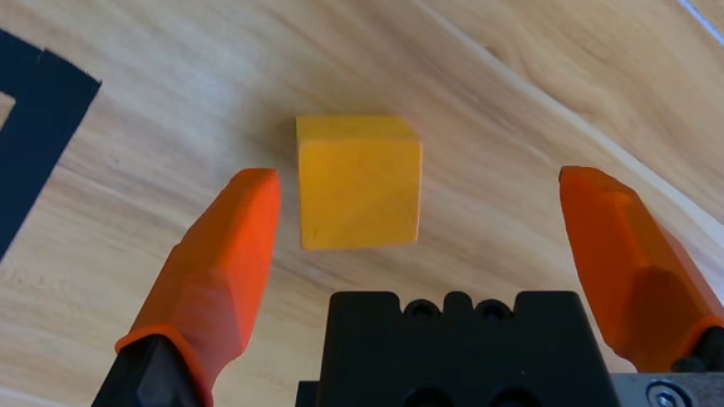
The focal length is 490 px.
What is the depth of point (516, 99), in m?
0.208
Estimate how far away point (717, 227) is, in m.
0.256
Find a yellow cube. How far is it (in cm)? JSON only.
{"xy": [358, 180], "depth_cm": 16.0}
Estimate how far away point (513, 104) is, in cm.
20.8
